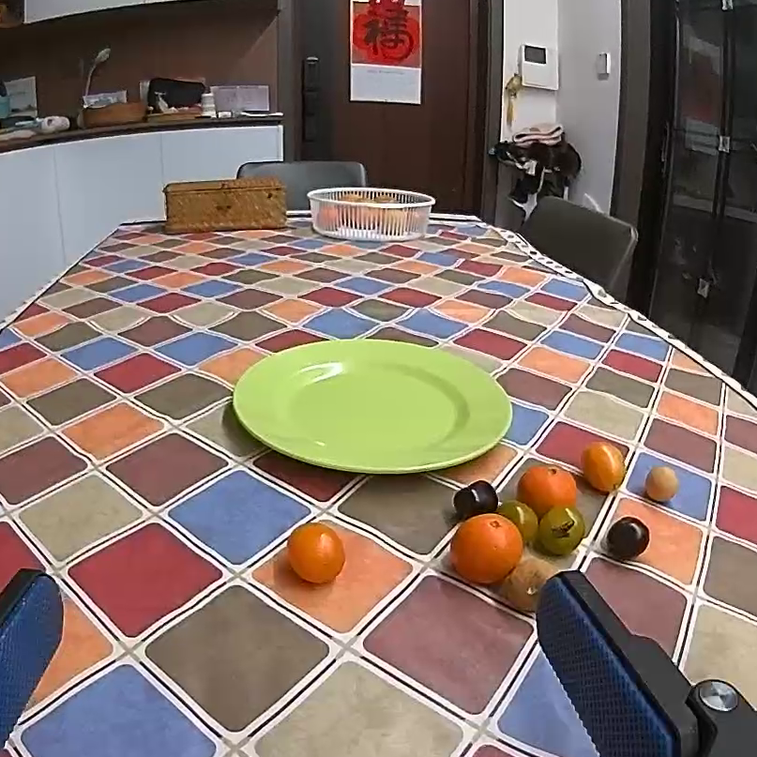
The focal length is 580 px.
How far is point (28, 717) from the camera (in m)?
0.218
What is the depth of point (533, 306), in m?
0.735
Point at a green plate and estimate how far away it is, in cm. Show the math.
Pixel: (350, 405)
Edge pixels: (234, 406), (510, 406)
Size in the image = 510 − 234 = 276 px
Actual size ≈ 21.8 cm
Depth = focal length × actual size / size in the image = 580 × 21.8 / 276 = 45.8 cm
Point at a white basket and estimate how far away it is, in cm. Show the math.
Pixel: (370, 215)
Edge pixels: (311, 211), (429, 216)
Size in the image = √((429 − 311)² + (216 − 211)²) = 118 px
Actual size ≈ 23.8 cm
Depth = focal length × actual size / size in the image = 580 × 23.8 / 118 = 117.0 cm
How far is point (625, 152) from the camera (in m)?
1.759
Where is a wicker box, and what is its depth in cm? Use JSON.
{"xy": [209, 203], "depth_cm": 114.0}
